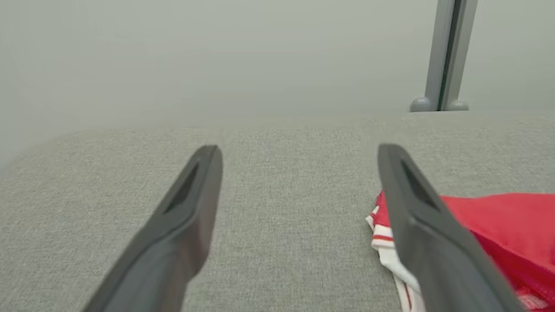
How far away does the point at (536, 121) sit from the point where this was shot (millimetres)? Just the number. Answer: 396
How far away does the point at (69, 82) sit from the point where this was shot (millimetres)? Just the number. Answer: 776
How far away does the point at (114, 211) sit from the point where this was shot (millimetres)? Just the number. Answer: 322
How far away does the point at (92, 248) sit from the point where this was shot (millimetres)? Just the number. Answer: 289
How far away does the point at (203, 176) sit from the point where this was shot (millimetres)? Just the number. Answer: 90
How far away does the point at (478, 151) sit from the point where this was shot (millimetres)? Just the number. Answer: 349
